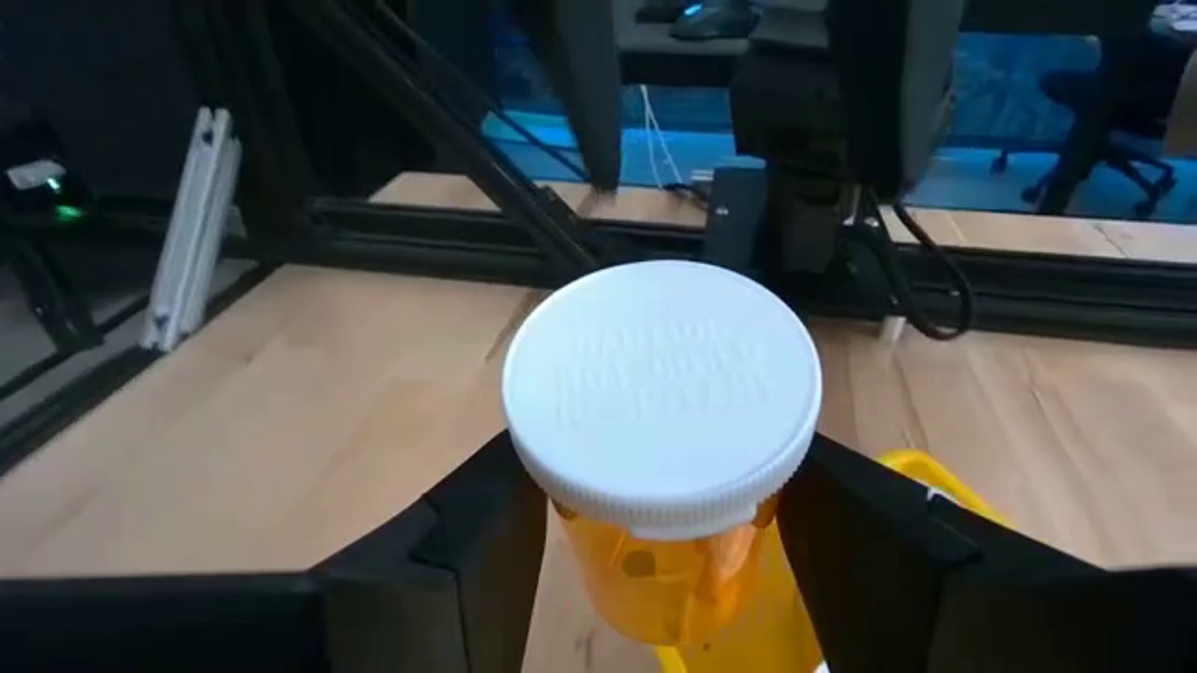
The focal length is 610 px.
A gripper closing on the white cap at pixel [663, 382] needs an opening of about 1.6 inches.
